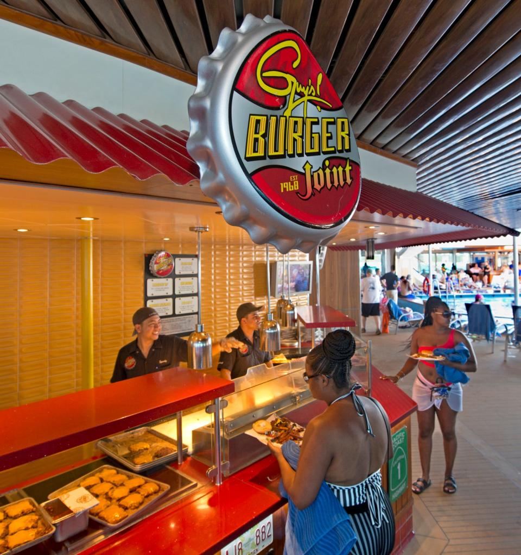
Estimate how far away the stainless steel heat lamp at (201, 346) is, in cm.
235.5
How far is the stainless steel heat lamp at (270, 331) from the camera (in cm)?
304.5
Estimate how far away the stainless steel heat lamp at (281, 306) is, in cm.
377.9
